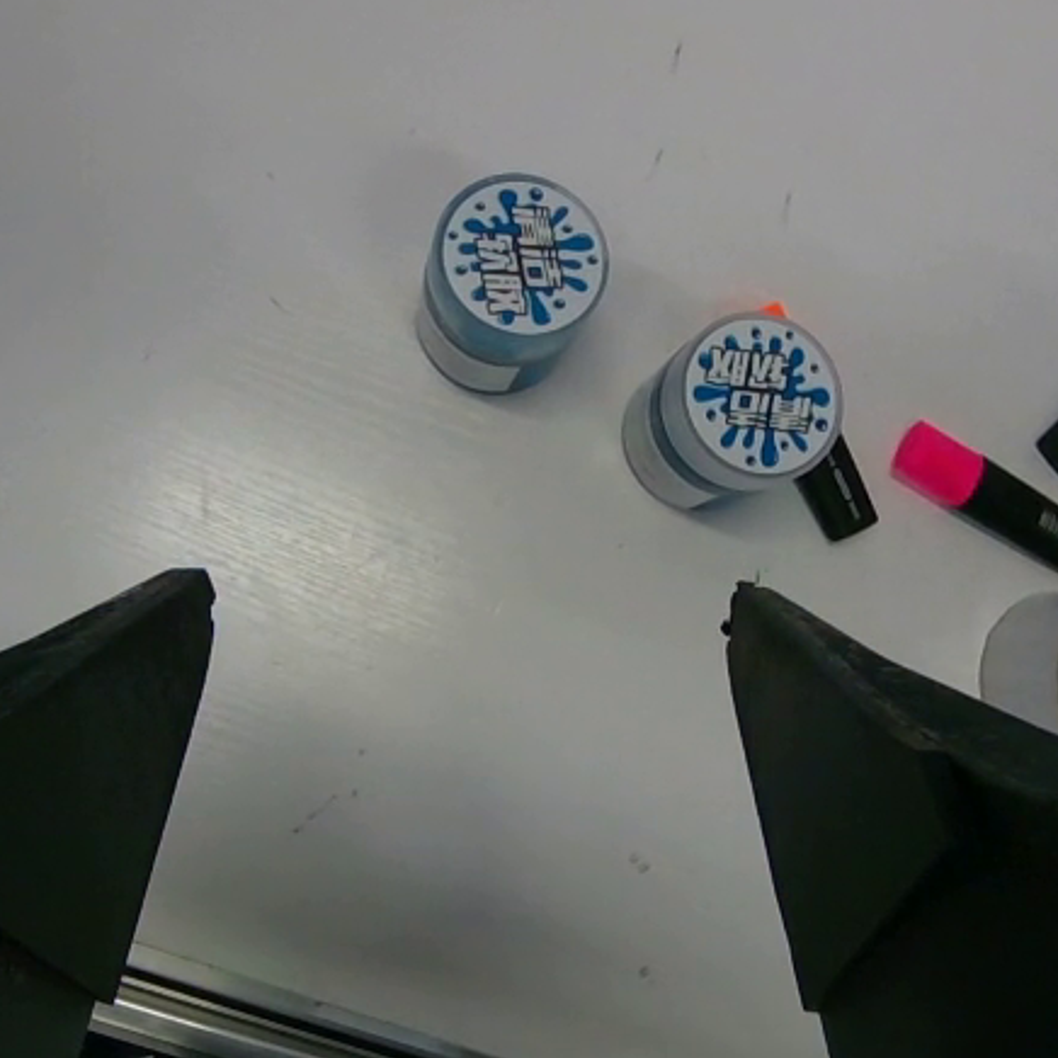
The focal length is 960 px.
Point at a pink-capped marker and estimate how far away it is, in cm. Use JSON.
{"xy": [952, 474], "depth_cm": 41.0}
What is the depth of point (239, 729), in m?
0.360
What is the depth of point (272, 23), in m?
0.412
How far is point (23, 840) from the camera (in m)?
0.093
